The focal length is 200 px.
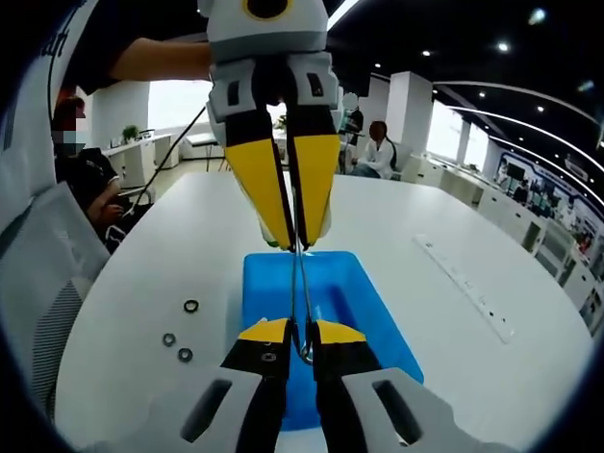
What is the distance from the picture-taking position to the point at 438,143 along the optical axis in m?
3.958

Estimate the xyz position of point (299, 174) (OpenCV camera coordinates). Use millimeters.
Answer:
(-1, -21, 81)

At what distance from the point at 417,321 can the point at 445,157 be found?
569.9 cm

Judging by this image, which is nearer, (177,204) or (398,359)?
(398,359)

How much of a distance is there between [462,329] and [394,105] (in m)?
4.566

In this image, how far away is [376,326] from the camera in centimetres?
16.1

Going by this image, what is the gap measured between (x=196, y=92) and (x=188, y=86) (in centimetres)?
27.6

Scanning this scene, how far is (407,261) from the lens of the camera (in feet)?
1.021

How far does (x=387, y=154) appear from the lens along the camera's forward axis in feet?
6.498

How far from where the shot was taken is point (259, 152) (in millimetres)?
80

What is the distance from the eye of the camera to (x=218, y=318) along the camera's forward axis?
0.185 meters

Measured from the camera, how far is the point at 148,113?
3.080m

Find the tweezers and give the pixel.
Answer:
(299, 293)

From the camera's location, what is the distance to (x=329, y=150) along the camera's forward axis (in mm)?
83

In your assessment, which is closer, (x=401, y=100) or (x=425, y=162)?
(x=425, y=162)

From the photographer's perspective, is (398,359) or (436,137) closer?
(398,359)

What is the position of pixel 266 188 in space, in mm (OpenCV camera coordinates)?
(-14, -15, 79)

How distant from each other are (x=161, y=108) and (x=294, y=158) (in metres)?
5.072
